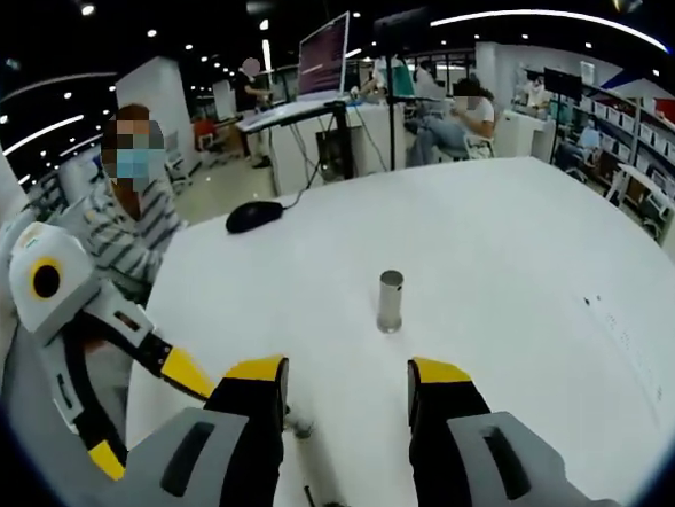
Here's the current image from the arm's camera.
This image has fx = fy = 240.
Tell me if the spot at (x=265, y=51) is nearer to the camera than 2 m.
No.
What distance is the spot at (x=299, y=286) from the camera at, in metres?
That's 0.288 m.
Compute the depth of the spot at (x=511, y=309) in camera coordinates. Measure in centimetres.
21.6 cm from the camera.
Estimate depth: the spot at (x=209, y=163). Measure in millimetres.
Maybe 3978 mm.
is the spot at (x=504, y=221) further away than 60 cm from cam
No.
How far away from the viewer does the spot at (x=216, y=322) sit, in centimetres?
That's 25.3 cm.
